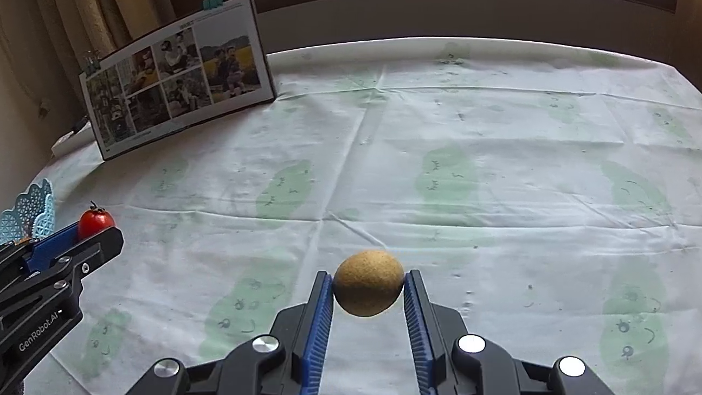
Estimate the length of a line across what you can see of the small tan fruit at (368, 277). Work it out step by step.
True size ~ 2.5 cm
Endpoints: (368, 250), (368, 316)
Size in the image = 316 - 250 = 66 px
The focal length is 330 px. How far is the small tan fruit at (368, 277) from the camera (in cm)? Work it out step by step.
Depth = focal length * true size / size in the image = 330 * 2.5 / 66 = 12.5 cm
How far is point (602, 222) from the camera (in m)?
0.178
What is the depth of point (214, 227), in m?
0.238
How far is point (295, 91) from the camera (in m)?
0.389
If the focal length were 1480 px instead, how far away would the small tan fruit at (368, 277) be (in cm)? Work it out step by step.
Depth = focal length * true size / size in the image = 1480 * 2.5 / 66 = 56.1 cm
